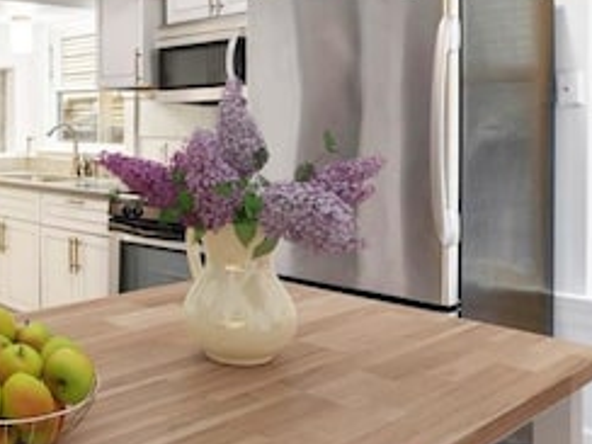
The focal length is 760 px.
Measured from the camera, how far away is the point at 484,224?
267 cm

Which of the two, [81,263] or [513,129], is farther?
[81,263]

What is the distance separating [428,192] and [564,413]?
1.06 metres

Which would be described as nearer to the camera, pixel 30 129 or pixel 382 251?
pixel 382 251

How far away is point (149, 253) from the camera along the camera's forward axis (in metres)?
3.74

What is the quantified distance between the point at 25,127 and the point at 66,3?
5.10ft

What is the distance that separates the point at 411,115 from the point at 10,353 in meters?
1.87

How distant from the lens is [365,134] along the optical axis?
105 inches

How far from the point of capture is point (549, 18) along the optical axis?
2981mm

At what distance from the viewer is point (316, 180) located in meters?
1.30

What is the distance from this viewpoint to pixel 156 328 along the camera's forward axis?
1506 millimetres

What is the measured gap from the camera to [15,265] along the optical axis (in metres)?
4.58

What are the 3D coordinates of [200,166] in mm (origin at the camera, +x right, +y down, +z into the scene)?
(-157, -91, 1224)

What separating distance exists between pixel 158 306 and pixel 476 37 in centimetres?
147

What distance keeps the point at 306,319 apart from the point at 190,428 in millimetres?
648

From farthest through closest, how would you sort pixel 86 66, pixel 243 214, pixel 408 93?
1. pixel 86 66
2. pixel 408 93
3. pixel 243 214

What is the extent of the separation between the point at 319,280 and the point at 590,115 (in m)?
1.17

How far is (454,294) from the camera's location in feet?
8.48

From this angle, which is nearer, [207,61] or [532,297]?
[532,297]

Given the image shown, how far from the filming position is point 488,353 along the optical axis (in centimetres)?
151

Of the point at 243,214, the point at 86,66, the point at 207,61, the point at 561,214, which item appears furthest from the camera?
the point at 86,66

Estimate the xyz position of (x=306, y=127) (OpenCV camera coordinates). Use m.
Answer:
(0.03, -0.35, 2.83)

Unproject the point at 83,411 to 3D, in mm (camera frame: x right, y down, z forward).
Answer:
(-259, 228, 921)
